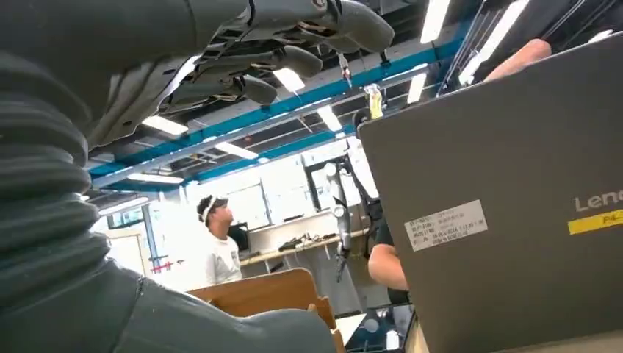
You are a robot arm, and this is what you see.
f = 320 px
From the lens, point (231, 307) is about 26.1 centimeters away.
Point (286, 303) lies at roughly 24.2 centimeters from the camera.
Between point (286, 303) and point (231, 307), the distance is 5.2 centimeters.
